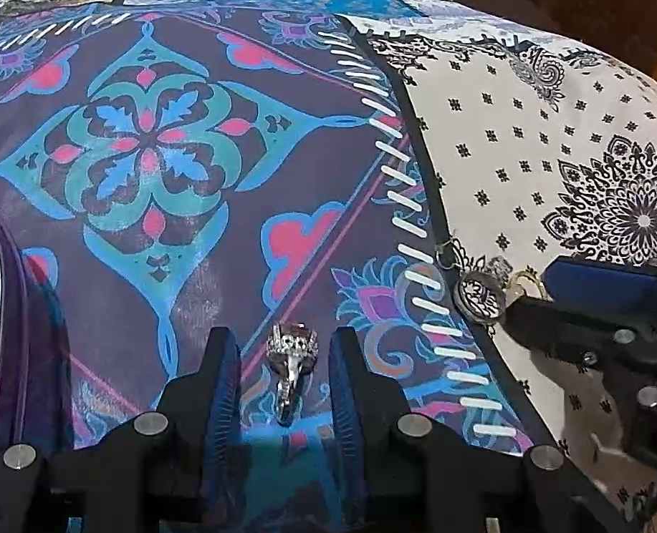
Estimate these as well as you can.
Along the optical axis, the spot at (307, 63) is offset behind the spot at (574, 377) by 33 mm.
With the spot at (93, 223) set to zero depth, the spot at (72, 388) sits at -24 mm.
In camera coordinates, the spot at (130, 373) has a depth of 113 mm.
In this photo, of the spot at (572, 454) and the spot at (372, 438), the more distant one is the spot at (572, 454).
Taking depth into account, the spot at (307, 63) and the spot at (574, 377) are 169 mm apart.
